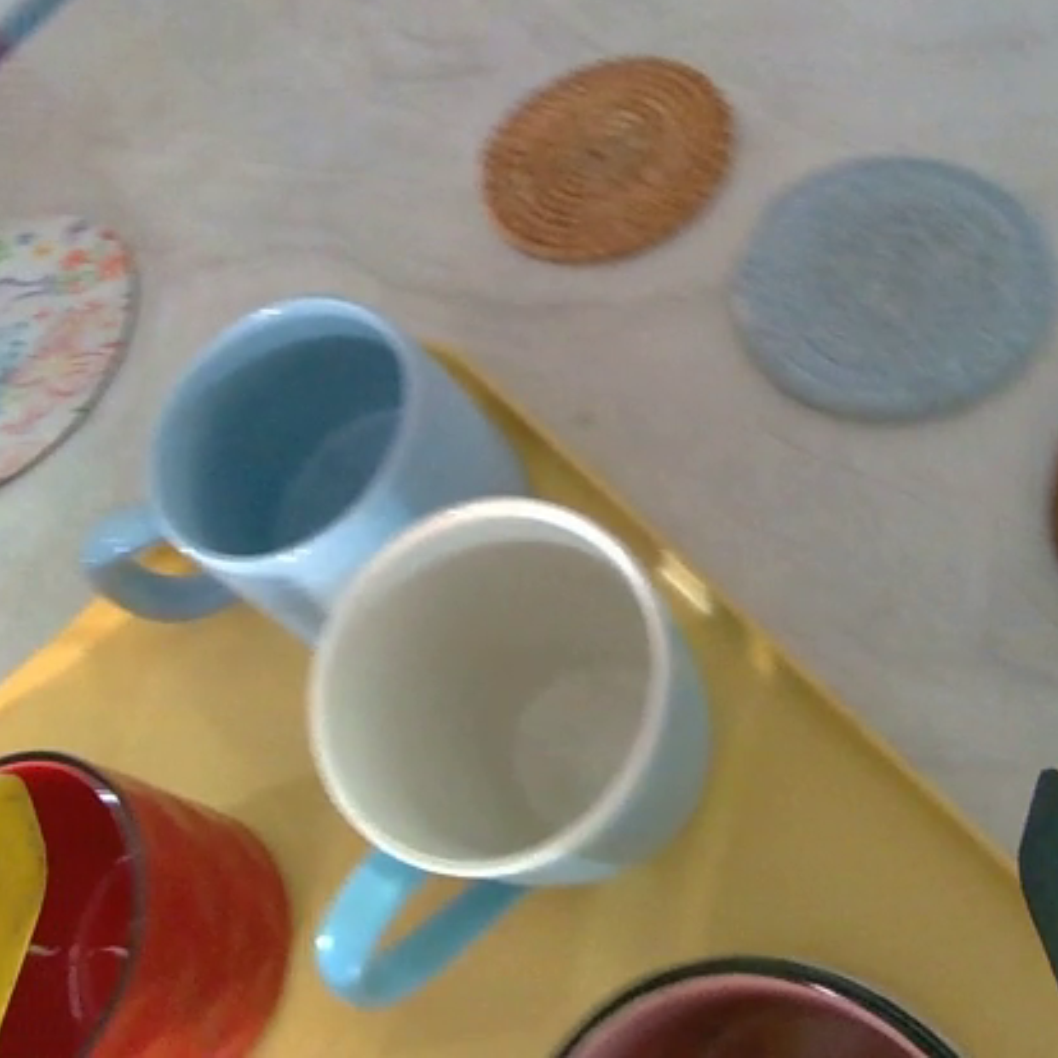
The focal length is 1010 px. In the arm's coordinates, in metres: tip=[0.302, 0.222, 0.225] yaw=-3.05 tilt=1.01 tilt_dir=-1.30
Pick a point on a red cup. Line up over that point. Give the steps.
Red cup: at (157, 957)
Going straight down, the gripper lands at: (753, 957)
Gap right in the picture ≈ -0.136 m
Gap up in the picture ≈ -0.002 m
Picture right, in the arm's axes = (cos(yaw), sin(yaw)) = (cos(-3.05), sin(-3.05)) = (-0.996, -0.091)
Picture up, in the arm's axes = (-sin(yaw), cos(yaw)) = (0.091, -0.996)
Move = gap right × picture right + gap up × picture up = -0.136 × (-0.996, -0.091) + (-0.002) × (0.091, -0.996) = (0.135, 0.014) m
New position = tip + move = (0.302, 0.222) + (0.135, 0.014) = (0.437, 0.236) m
Length of the move = √(0.135² + 0.014²) = 0.136 m
Lined up to begin with (within 0.02 m)? 0.136 ≥ 0.02, so no
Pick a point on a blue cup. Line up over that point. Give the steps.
Blue cup: at (315, 433)
Going straight down, the gripper lands at: (753, 957)
Gap right in the picture ≈ -0.136 m
Gap up in the picture ≈ 0.174 m
Picture right, in the arm's axes = (cos(yaw), sin(yaw)) = (cos(-3.05), sin(-3.05)) = (-0.996, -0.091)
Picture up, in the arm's axes = (-sin(yaw), cos(yaw)) = (0.091, -0.996)
Move = gap right × picture right + gap up × picture up = -0.136 × (-0.996, -0.091) + 0.174 × (0.091, -0.996) = (0.151, -0.161) m
New position = tip + move = (0.302, 0.222) + (0.151, -0.161) = (0.453, 0.061) m
Length of the move = √(0.151² + (-0.161)²) = 0.221 m
Lined up to begin with (within 0.02 m)? 0.221 ≥ 0.02, so no
